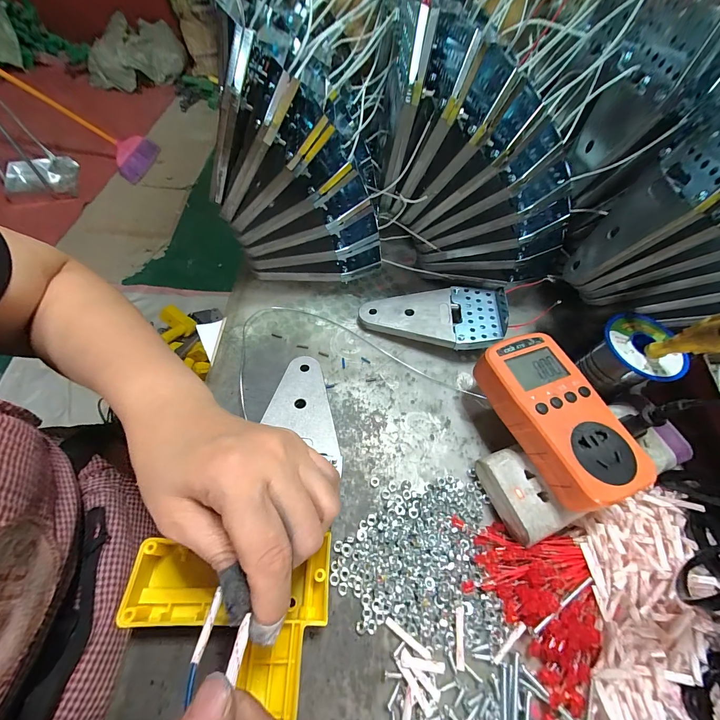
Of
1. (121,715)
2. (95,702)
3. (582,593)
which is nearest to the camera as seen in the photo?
(121,715)

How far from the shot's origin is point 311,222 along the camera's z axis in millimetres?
286

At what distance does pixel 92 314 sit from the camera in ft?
0.775

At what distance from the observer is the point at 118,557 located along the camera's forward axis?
284mm

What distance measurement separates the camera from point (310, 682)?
190mm

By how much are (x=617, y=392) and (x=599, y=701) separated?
0.226m

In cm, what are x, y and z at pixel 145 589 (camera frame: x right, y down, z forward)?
(-13.2, 14.1, 19.6)

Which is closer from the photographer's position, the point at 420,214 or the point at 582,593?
the point at 582,593

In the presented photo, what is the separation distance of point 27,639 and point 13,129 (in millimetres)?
2215

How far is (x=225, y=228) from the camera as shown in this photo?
4.411 ft

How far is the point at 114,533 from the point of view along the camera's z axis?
292mm

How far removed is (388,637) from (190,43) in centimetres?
280.3

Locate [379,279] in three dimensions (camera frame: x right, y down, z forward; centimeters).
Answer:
(2.2, -9.2, 36.4)

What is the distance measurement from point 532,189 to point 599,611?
312mm

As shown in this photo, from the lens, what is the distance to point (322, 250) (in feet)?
1.010

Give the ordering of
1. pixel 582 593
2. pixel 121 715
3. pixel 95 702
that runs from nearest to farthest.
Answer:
pixel 121 715 < pixel 582 593 < pixel 95 702

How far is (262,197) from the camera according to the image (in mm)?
271

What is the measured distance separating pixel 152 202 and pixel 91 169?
375mm

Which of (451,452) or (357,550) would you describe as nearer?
(357,550)

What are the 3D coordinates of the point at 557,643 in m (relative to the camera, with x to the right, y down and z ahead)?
(0.122, 0.176, 0.199)

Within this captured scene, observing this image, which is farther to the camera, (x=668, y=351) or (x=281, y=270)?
(x=281, y=270)

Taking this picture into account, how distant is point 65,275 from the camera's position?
259 millimetres

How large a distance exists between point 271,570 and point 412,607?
0.132m
